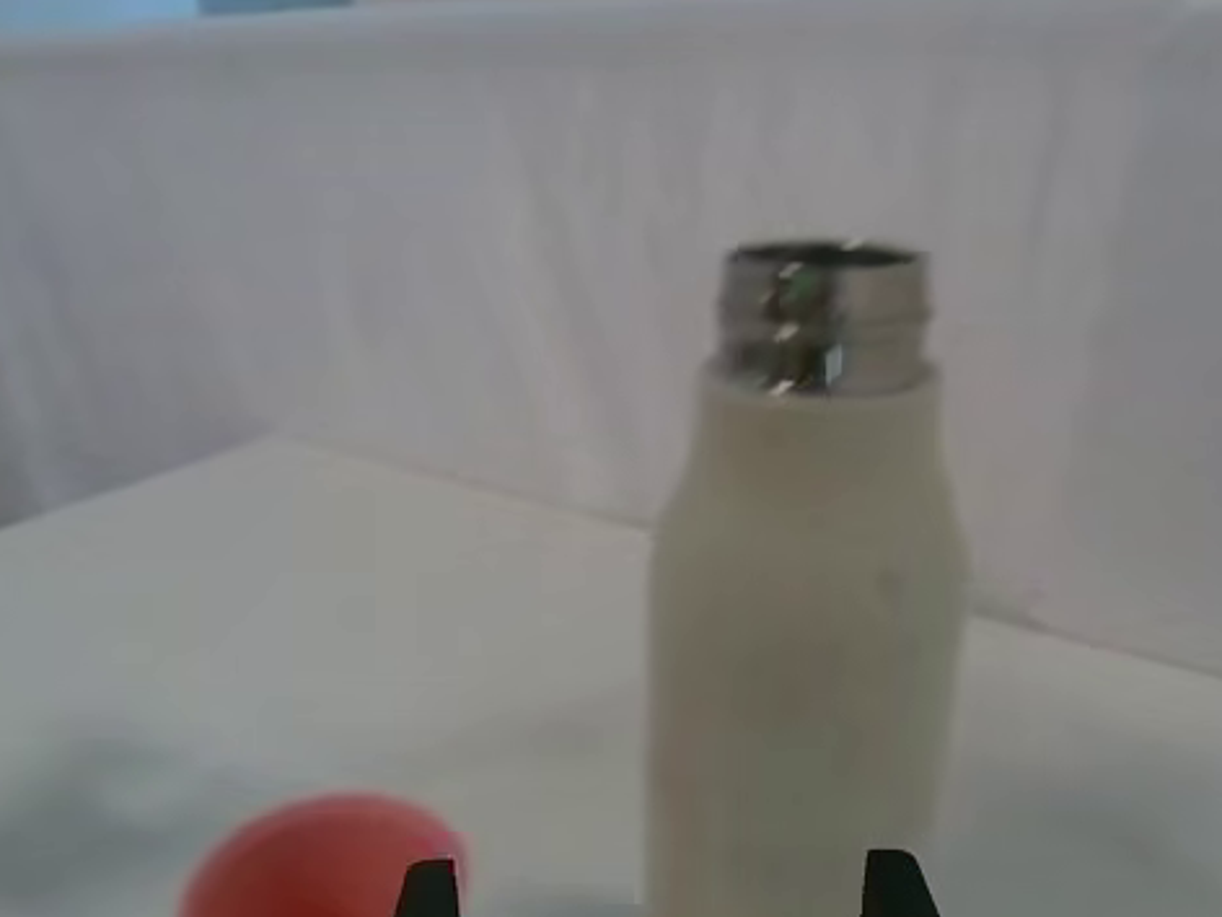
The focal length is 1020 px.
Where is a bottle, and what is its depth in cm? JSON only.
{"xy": [806, 578], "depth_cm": 19.4}
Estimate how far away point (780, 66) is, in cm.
48.3
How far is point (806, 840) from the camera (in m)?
0.21
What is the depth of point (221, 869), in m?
0.25
